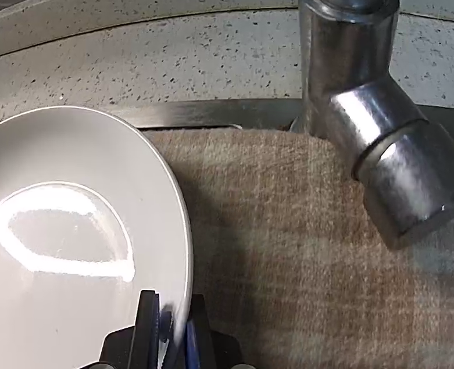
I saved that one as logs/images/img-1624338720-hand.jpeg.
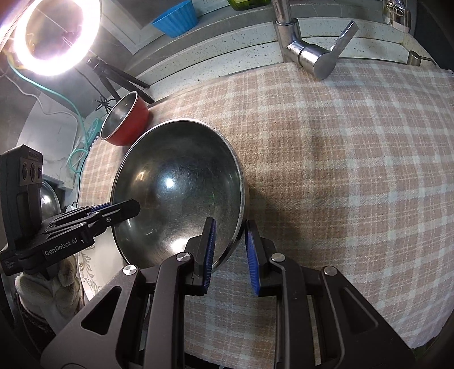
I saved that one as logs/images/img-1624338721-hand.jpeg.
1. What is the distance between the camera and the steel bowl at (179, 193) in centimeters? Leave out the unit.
17.7
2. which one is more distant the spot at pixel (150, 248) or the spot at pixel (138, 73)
spot at pixel (138, 73)
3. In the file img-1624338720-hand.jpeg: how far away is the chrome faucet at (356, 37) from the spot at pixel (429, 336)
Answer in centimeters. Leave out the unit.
11.1
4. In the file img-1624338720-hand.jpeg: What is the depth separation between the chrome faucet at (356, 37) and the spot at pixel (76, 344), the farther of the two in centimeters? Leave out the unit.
2.4
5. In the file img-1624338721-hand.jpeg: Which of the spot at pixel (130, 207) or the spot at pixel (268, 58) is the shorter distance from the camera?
spot at pixel (130, 207)
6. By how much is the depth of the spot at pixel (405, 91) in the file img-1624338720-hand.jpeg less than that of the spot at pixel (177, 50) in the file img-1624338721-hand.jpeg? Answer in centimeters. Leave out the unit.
12.3
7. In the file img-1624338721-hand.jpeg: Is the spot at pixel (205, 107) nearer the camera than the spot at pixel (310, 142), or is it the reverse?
spot at pixel (310, 142)
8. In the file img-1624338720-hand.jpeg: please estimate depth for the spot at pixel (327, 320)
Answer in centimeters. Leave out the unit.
12.5
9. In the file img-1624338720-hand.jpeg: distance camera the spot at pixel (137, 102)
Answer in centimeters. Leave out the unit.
23.6
